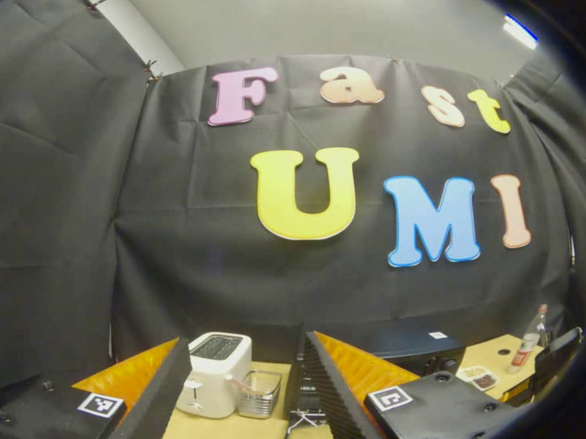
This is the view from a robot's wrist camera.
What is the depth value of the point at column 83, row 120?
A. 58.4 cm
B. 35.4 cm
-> A
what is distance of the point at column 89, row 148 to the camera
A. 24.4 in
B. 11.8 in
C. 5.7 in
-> A
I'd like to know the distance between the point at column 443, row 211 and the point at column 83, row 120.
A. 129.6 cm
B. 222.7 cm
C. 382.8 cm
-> A
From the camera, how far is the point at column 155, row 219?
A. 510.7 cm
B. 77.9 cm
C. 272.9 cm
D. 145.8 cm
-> B
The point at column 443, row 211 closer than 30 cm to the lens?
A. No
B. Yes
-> A
